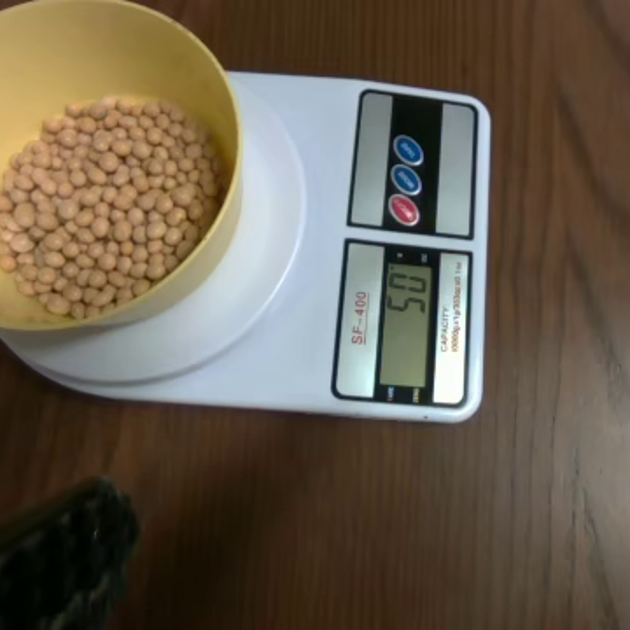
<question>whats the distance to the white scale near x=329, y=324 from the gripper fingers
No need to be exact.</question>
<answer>15 cm.</answer>
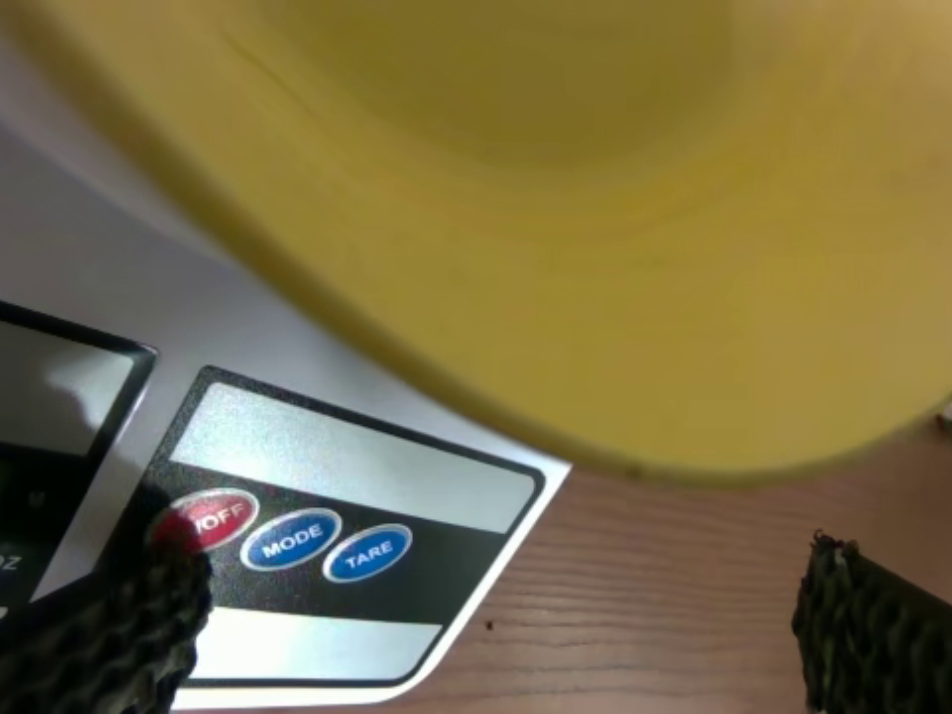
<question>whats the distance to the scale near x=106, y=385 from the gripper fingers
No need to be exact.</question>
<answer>6 cm.</answer>
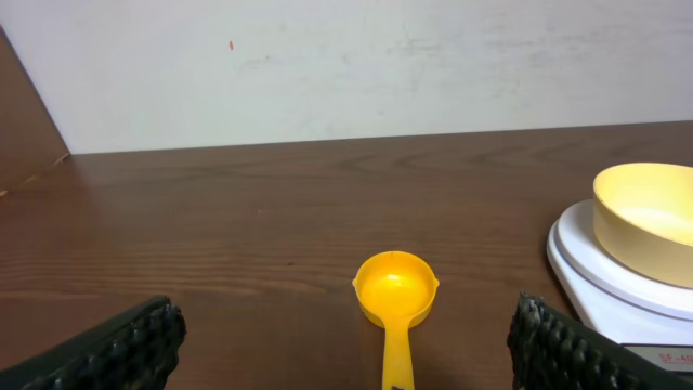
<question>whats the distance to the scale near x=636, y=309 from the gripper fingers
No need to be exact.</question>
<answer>27 cm.</answer>
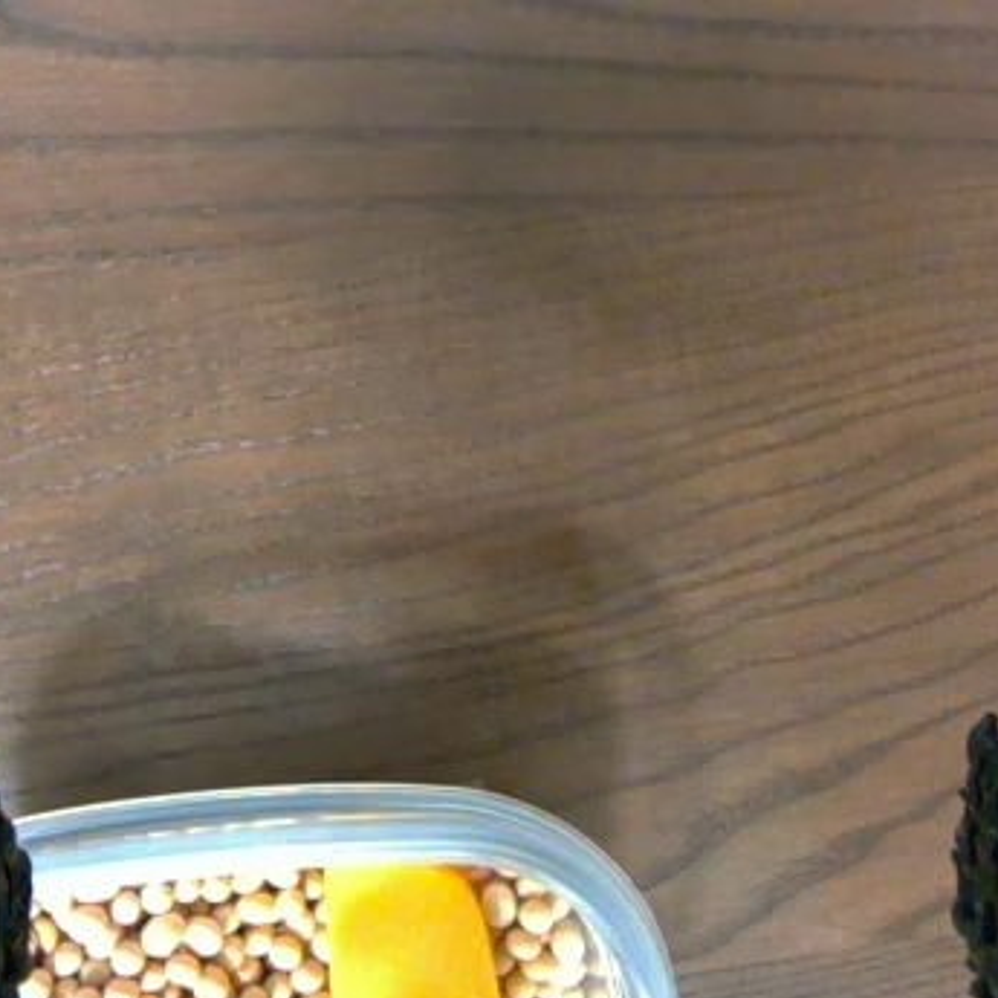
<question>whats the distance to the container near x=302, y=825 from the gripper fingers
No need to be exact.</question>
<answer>7 cm.</answer>
